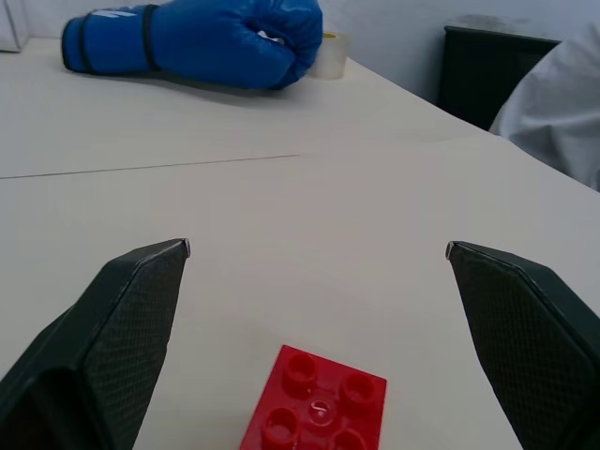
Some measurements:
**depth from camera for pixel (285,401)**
About 0.105 metres

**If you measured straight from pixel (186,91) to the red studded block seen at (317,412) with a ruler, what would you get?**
About 0.412 metres

